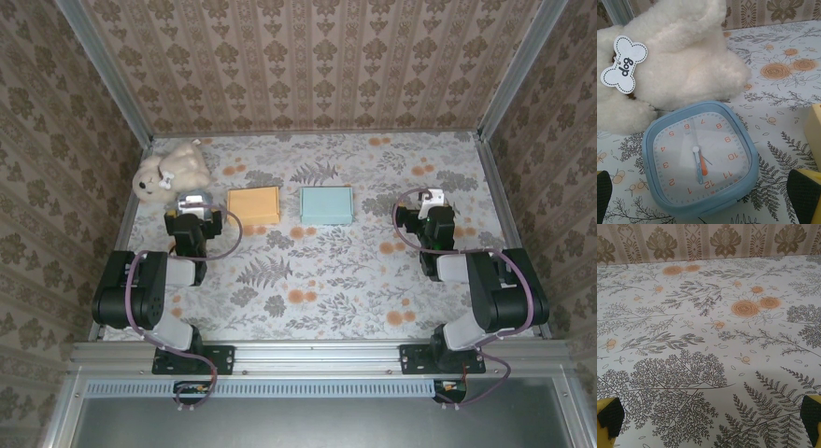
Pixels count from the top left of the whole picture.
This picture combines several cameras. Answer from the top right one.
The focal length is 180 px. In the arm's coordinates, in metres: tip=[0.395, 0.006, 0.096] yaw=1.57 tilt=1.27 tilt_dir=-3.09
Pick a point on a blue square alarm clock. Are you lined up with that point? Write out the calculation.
Blue square alarm clock: pixel (700, 159)
Going straight down, the gripper lands at: (711, 209)
Gap right in the picture ~ -0.007 m
Gap up in the picture ~ 0.040 m
Picture right, in the arm's axes = (cos(yaw), sin(yaw)) = (cos(1.57), sin(1.57)) = (0.001, 1.000)
Picture up, in the arm's axes = (-sin(yaw), cos(yaw)) = (-1.000, 0.001)
Move = gap right * picture right + gap up * picture up = -0.007 * (0.001, 1.000) + 0.040 * (-1.000, 0.001) = (-0.040, -0.007) m
Target = tip + move = (0.395, 0.006) + (-0.040, -0.007) = (0.355, -0.001) m
Distance to move = sqrt((-0.040)**2 + (-0.007)**2) = 0.041 m
Lined up (within 0.02 m)? 0.041 >= 0.02, so no
